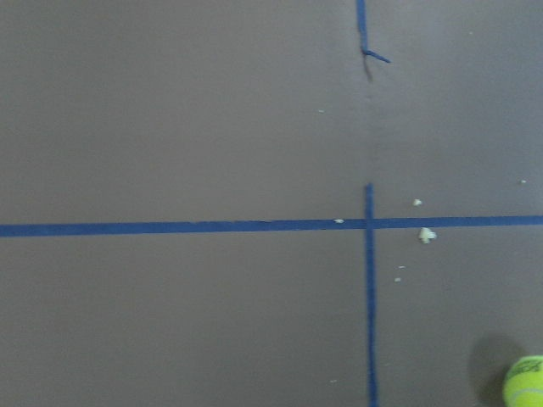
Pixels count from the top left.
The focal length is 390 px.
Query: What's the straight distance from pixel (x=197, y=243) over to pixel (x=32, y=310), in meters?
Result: about 0.146 meters
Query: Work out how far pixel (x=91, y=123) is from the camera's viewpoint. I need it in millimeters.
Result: about 357 millimeters
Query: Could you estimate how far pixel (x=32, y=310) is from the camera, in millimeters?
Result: about 328 millimeters
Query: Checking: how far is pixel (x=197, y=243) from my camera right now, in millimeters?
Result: about 360 millimeters
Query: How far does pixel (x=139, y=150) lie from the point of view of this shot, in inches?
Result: about 14.3 inches
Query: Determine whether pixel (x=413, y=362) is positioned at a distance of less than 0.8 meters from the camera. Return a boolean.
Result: true
